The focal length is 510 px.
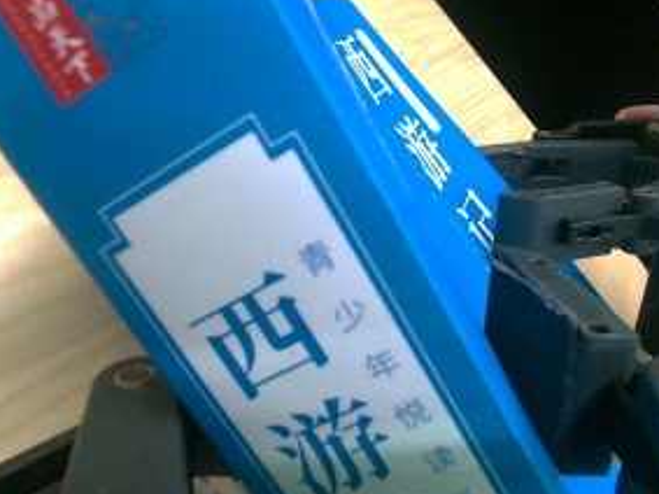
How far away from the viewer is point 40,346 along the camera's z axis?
0.11 m

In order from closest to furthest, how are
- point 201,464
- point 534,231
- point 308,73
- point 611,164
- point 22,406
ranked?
point 308,73 < point 201,464 < point 22,406 < point 534,231 < point 611,164

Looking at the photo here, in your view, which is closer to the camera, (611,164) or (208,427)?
(208,427)

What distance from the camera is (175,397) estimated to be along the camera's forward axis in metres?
0.07

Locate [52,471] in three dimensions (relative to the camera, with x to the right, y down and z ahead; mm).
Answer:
(-38, 30, 67)

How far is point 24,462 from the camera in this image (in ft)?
0.21

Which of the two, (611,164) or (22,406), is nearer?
(22,406)

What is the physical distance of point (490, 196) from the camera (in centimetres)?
18.6

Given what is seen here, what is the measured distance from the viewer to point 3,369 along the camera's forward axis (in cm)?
10.7

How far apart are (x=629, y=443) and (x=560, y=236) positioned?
0.346 feet

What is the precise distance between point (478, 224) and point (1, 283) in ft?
0.45

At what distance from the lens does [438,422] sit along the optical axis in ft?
0.20

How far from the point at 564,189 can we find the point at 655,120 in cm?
10.0

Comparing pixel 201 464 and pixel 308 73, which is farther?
pixel 201 464

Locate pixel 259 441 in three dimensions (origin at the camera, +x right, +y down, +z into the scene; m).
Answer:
(-0.009, 0.025, 0.063)

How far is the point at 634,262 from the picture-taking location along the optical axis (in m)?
0.42

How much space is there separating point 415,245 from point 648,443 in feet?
0.14

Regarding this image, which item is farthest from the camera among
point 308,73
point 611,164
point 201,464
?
point 611,164

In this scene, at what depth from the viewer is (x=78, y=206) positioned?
2.07 inches

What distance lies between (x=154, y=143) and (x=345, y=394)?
36mm

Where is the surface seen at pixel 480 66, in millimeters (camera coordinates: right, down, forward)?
(127, -151, 427)

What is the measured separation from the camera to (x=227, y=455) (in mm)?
64

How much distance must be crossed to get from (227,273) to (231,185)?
0.01m
